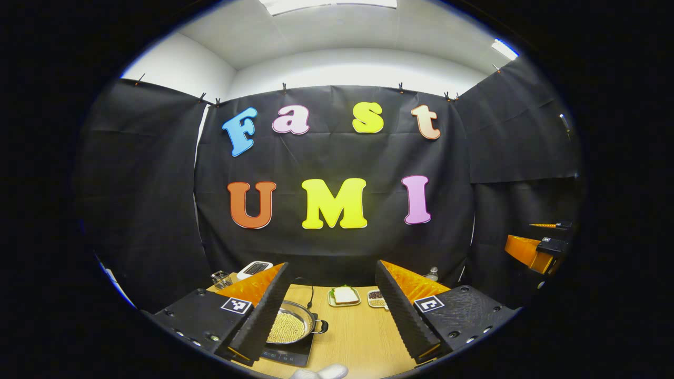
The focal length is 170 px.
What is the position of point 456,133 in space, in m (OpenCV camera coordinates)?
(0.782, -0.423, 0.811)

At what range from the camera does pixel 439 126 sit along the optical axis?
2.802ft

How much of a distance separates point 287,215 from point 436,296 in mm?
832

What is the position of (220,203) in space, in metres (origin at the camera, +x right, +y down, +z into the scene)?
(-0.674, 0.084, 0.825)

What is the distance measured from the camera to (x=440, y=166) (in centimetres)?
80.7

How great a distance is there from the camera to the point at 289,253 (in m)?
0.816

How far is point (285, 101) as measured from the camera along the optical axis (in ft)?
2.948

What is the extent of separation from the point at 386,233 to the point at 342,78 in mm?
1193

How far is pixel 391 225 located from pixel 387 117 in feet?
2.346

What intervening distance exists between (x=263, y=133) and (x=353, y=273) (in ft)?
3.399

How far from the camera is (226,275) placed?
0.629 metres

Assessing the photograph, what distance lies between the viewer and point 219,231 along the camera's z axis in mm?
811

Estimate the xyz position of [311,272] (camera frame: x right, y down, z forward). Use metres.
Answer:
(-0.129, 0.501, 0.806)

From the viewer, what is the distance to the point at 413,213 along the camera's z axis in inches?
32.12

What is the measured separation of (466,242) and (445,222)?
0.711ft

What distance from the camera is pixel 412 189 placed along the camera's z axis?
32.55 inches

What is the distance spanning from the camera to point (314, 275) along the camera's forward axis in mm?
805

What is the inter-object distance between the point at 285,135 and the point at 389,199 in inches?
27.58
